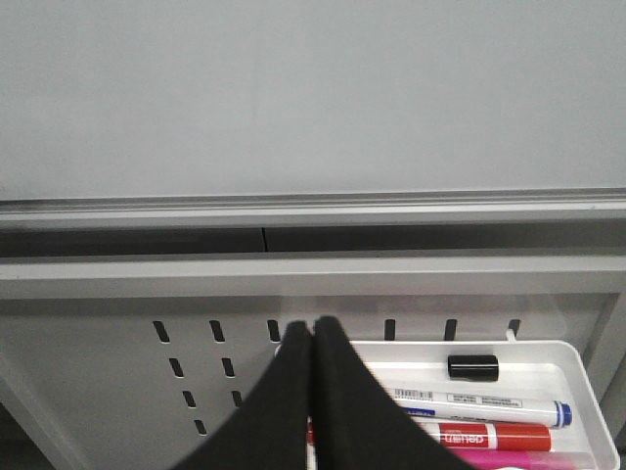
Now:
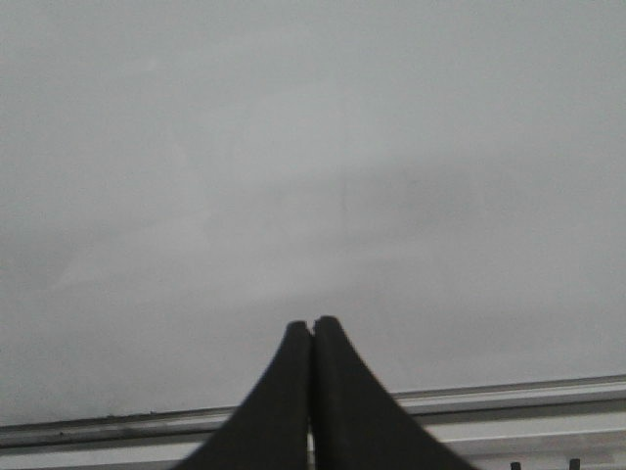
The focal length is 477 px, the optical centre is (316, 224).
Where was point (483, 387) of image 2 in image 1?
[367, 198]
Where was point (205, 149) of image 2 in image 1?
out of view
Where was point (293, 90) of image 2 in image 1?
out of view
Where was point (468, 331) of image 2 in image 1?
[360, 109]
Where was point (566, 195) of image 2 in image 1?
out of view
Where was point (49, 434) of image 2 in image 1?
out of view
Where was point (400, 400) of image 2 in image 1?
[273, 206]
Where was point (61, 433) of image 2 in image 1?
out of view
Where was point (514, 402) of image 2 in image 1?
[396, 217]
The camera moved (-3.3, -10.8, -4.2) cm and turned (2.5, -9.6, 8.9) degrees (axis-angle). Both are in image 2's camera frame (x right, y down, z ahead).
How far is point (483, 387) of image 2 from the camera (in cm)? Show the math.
Same point in image 1: (367, 198)
Lens distortion: small
Corrected for the turn = (367, 198) rotated by (-2.5, 9.6, -8.9) degrees = (446, 204)
Disparity in y = 204 − 387 = -183 px
Pixels from centre = 204 − 224 = -20 px
Depth = (focal length × move down − pixels from centre × move ahead) / disparity = (477 × (-10.8) − (-20) × (-4.2)) / (-183) = (-5151.6 − 84) / (-183) = -5235.6 / (-183) = 28.6 cm
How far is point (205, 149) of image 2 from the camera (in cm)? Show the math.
Same point in image 1: out of view, so can't triangulate
Estimated depth ≈ 20.8 cm
